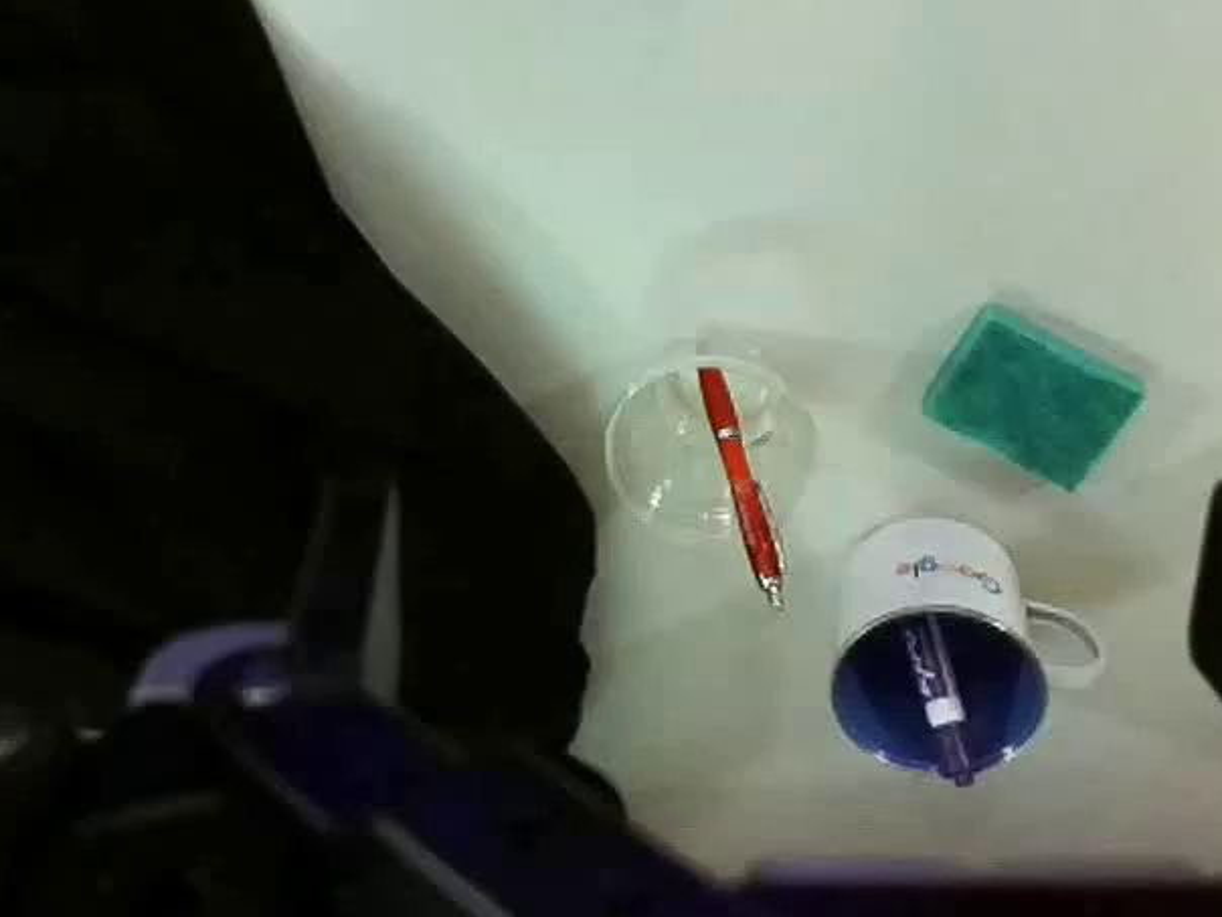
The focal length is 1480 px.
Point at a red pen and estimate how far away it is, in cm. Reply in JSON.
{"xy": [739, 476], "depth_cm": 68.2}
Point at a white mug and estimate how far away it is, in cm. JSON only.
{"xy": [923, 575], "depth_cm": 69.4}
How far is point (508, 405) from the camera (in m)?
0.698
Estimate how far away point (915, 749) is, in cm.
68.3
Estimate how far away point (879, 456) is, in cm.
72.8
